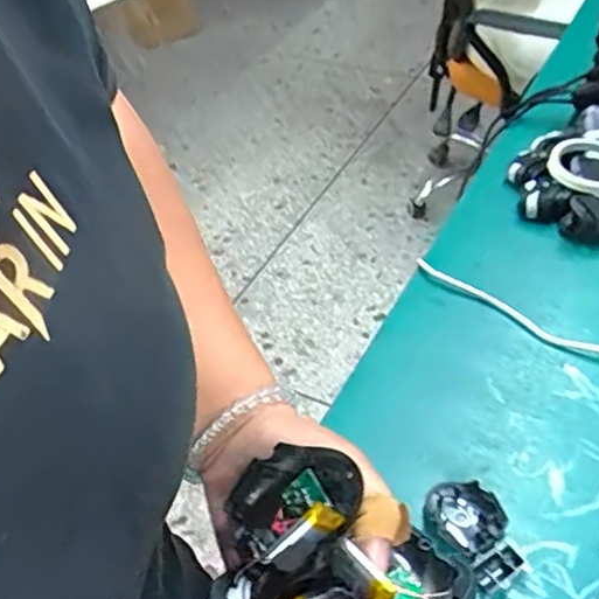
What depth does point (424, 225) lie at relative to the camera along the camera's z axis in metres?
1.899

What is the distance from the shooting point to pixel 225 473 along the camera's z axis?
1.045 feet

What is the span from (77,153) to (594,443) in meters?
0.495

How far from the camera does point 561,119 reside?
2.899 ft

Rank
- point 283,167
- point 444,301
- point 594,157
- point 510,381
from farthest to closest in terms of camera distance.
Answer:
point 283,167
point 594,157
point 444,301
point 510,381

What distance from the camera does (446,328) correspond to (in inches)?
25.87

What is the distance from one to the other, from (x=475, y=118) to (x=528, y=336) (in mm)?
1143

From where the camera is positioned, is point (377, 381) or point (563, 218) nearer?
point (377, 381)

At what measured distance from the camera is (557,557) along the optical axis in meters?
0.482

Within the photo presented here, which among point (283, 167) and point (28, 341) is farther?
point (283, 167)

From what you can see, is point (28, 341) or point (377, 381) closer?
point (28, 341)

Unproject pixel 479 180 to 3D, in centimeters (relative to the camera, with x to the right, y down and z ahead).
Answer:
(22.2, -14.5, 84.1)

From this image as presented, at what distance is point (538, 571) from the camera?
0.477m

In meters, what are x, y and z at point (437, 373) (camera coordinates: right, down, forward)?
(0.128, 0.069, 0.617)

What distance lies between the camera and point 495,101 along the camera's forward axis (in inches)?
60.77

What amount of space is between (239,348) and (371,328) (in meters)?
1.346

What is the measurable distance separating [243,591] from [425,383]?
1.211 ft

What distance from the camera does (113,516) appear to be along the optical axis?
0.603ft

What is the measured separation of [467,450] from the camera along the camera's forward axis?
0.552 m

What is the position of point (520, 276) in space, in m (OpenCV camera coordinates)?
(0.229, -0.023, 0.699)

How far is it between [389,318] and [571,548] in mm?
281

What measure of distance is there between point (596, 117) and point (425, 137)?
1.294m

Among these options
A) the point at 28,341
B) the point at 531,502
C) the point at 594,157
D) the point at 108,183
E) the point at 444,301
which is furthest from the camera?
the point at 594,157
